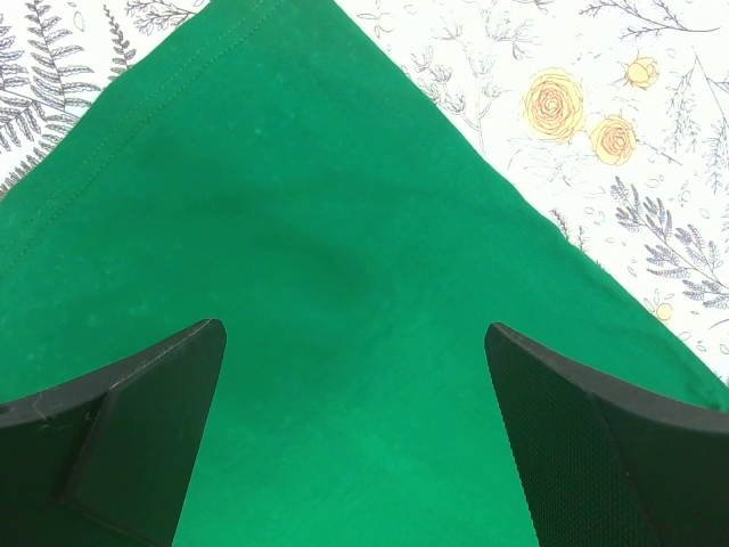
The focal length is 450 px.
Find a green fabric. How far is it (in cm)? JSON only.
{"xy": [264, 181], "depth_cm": 21.0}
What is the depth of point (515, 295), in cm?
24.0
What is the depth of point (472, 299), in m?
0.236
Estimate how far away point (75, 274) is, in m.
0.201
